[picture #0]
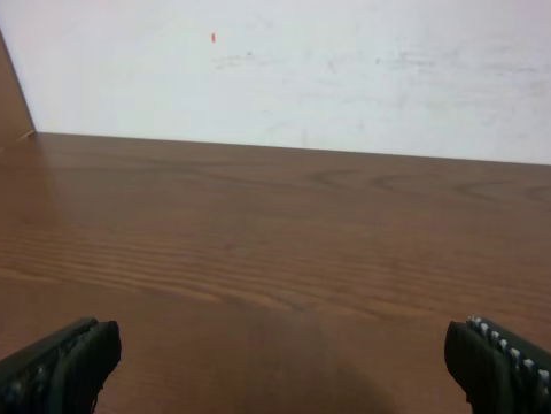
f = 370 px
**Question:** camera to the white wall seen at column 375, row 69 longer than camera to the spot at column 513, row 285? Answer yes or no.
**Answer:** Yes

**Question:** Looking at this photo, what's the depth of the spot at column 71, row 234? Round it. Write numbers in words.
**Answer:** Forty-two centimetres

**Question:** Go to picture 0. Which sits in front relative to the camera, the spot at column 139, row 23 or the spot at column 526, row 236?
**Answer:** The spot at column 526, row 236

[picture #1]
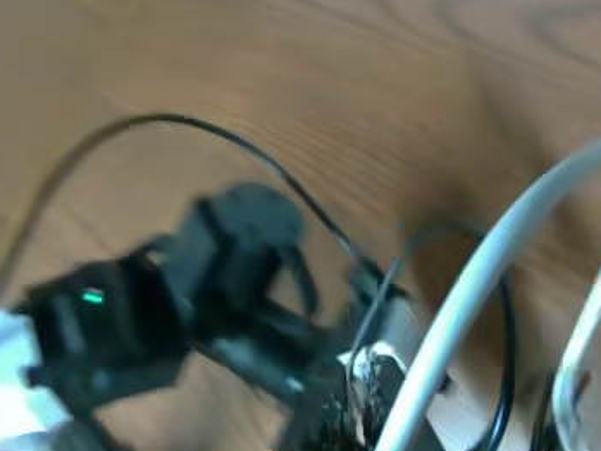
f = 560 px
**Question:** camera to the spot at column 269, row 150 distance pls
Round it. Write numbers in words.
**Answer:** Seventy centimetres

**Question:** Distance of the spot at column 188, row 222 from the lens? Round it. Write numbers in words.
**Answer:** Thirty-four centimetres

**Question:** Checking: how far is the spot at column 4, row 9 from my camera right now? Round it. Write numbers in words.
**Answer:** Eighty-nine centimetres

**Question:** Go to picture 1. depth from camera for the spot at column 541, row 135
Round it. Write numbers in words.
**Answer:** Forty-nine centimetres

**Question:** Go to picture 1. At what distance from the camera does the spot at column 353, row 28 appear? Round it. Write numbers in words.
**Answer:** Sixty-six centimetres

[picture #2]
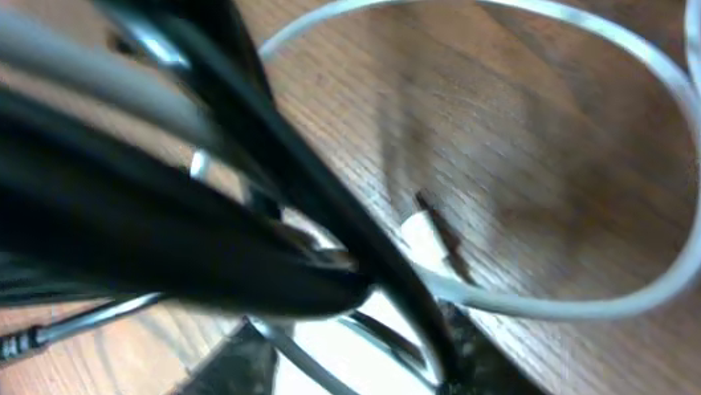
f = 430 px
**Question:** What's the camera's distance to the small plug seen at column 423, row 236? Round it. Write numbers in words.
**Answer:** Fifteen centimetres

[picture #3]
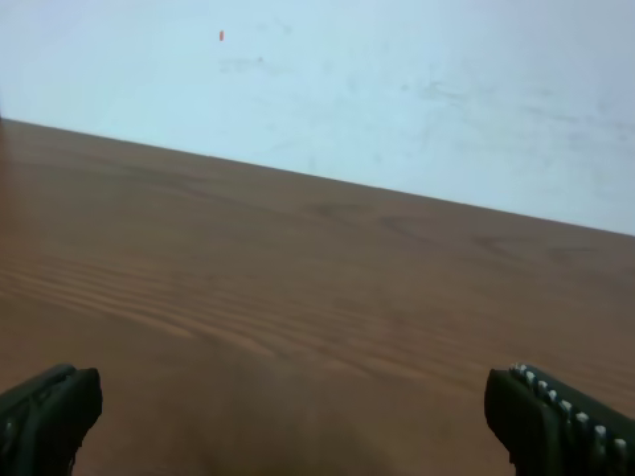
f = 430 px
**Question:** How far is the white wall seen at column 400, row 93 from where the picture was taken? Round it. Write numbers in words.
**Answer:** Fifty-six centimetres

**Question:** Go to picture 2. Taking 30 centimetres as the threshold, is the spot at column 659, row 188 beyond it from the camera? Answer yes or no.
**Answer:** No

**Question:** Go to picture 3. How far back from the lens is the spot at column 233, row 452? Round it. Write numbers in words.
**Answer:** Twenty-six centimetres

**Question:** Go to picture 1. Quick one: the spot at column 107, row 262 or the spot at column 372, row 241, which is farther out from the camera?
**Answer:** The spot at column 372, row 241

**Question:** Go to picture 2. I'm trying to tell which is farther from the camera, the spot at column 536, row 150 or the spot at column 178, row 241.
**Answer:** The spot at column 536, row 150

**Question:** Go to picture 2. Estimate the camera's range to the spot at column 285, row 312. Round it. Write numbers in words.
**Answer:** Six centimetres

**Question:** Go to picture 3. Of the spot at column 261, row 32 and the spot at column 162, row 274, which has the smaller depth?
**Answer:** The spot at column 162, row 274

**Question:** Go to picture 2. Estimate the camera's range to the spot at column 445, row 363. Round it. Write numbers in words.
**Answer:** Eight centimetres

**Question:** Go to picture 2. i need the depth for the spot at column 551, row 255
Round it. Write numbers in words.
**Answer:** Thirteen centimetres

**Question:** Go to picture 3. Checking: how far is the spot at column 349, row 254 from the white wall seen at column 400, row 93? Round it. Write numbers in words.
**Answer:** Twenty-three centimetres

